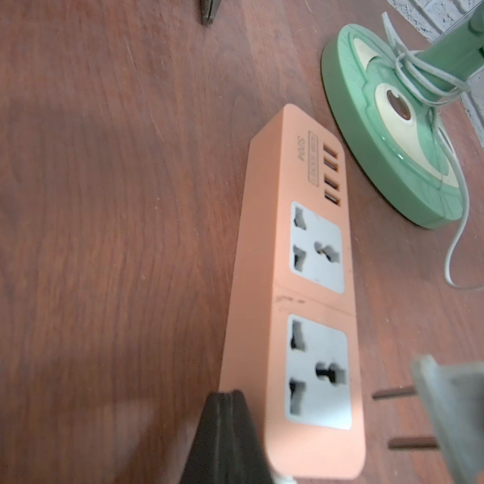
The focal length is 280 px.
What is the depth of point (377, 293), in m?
0.187
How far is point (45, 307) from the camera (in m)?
0.088
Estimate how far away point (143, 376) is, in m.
0.097
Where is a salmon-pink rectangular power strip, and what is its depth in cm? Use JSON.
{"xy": [289, 361], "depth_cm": 9.2}
